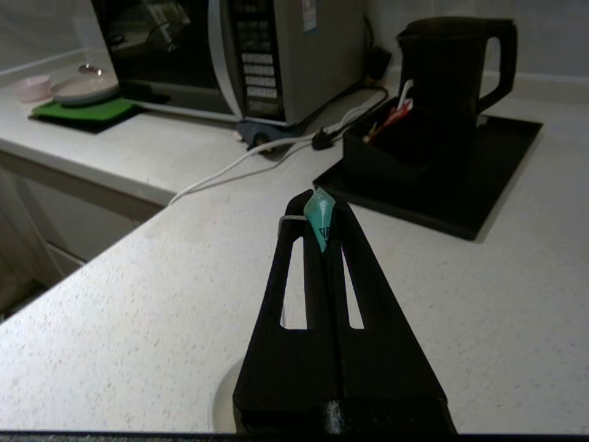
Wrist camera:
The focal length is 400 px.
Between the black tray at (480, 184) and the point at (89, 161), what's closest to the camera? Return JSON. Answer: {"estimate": "black tray at (480, 184)"}
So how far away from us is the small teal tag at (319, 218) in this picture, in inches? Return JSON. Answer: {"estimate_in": 4.2}
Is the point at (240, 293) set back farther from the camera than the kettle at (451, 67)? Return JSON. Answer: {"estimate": false}
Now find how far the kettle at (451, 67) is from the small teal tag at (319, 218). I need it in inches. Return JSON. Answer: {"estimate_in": 23.6}
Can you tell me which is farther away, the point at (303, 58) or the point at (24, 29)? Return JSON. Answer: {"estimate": "point at (24, 29)"}
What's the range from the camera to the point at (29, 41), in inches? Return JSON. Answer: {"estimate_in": 54.4}
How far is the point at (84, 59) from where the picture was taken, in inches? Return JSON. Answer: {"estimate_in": 60.7}
